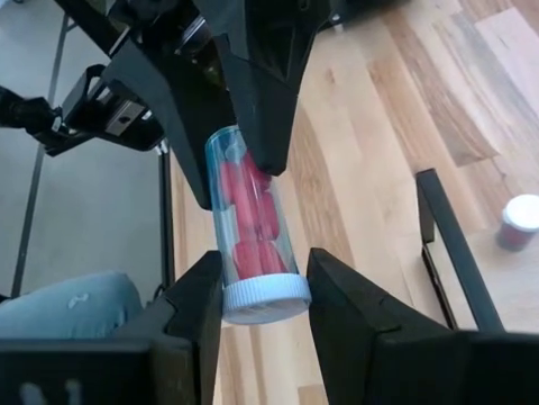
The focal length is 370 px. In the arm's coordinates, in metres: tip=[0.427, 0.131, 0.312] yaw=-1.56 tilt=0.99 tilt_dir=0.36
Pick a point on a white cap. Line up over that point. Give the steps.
White cap: pixel (528, 213)
Going straight down, the gripper lands at: (259, 266)
Error right in the image ≈ 0.125 m
Error up in the image ≈ 0.088 m
Image right, in the arm's axes = (cos(yaw), sin(yaw)) = (cos(-1.56), sin(-1.56)) = (0.011, -1.000)
Image up, in the arm's axes = (-sin(yaw), cos(yaw)) = (1.000, 0.011)
Move = error right × image right + error up × image up = 0.125 × (0.011, -1.000) + 0.088 × (1.000, 0.011) = (0.089, -0.124) m
Goal = tip + move = (0.427, 0.131) + (0.089, -0.124) = (0.516, 0.007) m
Length of the move = √(0.089² + (-0.124)²) = 0.153 m
Already lined up (within 0.02 m)? 0.153 ≥ 0.02, so no
